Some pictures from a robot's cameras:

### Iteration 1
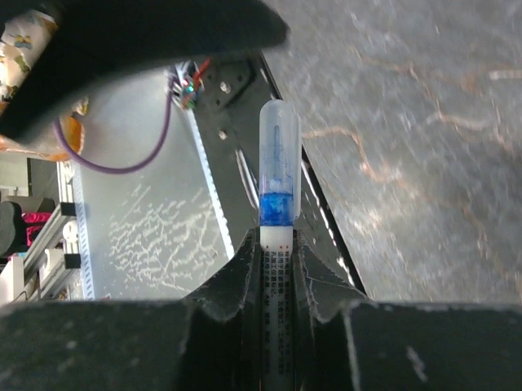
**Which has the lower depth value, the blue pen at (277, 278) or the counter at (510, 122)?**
The blue pen

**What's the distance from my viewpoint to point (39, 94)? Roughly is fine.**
5 inches

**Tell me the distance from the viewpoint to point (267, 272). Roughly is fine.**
4 inches


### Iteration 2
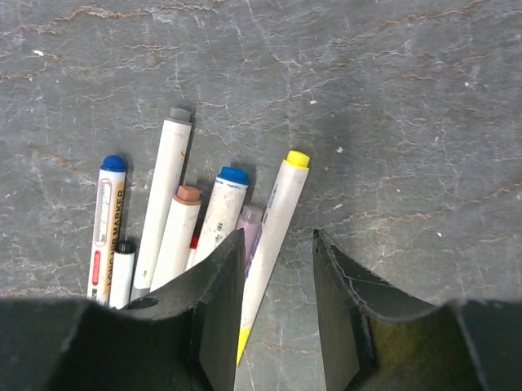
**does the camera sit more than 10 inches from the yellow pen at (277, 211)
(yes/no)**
No

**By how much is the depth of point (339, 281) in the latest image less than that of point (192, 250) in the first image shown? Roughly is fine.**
13 inches

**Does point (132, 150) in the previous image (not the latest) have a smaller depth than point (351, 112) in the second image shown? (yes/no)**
No


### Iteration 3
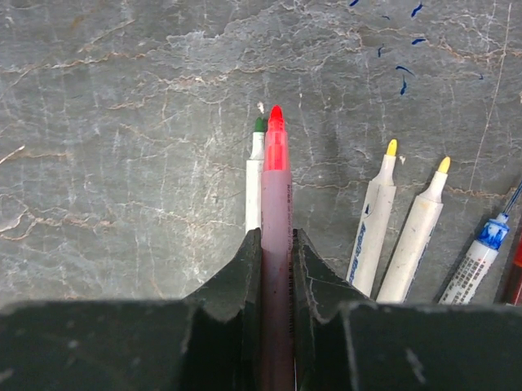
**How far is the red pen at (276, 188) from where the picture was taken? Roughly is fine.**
5 inches

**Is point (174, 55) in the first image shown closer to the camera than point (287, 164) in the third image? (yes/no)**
No

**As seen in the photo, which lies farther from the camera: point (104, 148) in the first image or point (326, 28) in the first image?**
Point (104, 148) in the first image

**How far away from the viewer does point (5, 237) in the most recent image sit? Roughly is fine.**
9 inches

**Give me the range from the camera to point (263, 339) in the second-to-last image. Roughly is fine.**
7 inches

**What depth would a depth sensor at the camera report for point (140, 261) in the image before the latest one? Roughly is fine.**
7 inches

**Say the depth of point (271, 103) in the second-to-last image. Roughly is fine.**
7 inches

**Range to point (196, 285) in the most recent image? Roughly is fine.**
8 inches

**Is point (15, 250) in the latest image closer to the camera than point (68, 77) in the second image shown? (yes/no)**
No

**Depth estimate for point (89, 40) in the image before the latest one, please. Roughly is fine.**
7 inches

